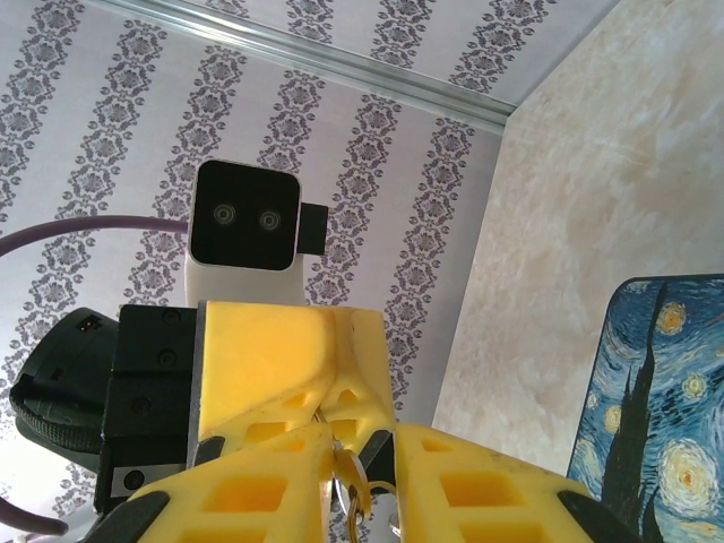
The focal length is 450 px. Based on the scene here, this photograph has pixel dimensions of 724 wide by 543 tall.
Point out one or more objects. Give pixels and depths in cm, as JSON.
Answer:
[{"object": "key", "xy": [364, 490], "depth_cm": 9.5}]

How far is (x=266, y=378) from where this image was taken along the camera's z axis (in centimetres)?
9.8

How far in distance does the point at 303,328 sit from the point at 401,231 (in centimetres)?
65.3

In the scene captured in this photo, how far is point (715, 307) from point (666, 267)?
151 mm

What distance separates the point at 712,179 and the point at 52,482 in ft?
2.852

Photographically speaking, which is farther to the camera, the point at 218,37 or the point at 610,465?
the point at 218,37

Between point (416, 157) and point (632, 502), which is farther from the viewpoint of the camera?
point (416, 157)

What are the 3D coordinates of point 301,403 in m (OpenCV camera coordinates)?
(-0.013, 0.028, 0.099)

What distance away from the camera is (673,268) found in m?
0.273

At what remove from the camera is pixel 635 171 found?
339 millimetres

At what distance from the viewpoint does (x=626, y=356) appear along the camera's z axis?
0.601ft

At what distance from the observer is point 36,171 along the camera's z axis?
692 millimetres

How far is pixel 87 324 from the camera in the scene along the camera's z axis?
218 mm

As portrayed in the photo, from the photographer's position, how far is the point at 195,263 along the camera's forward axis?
0.172 meters

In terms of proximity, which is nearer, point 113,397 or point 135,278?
point 113,397

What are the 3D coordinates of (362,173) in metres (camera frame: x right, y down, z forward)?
(0.001, -0.171, 0.744)

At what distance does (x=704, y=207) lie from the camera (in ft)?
0.860

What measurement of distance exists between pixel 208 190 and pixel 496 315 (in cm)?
43.1
